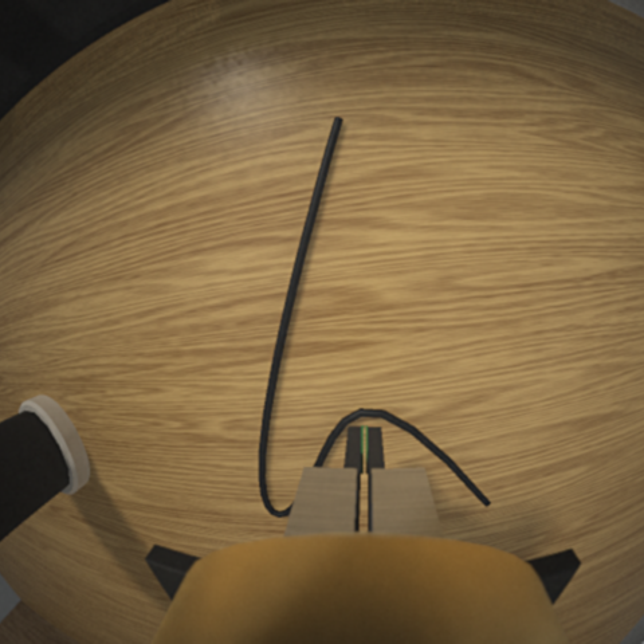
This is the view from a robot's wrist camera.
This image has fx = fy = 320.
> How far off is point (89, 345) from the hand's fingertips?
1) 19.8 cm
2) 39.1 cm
1) 19.8 cm
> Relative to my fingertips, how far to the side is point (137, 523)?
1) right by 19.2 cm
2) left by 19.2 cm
2) left by 19.2 cm
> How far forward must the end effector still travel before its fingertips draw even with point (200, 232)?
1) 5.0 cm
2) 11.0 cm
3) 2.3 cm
1) 5.0 cm
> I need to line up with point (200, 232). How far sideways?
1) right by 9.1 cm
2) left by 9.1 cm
2) left by 9.1 cm
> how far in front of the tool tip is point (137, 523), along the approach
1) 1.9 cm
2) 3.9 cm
2) 3.9 cm
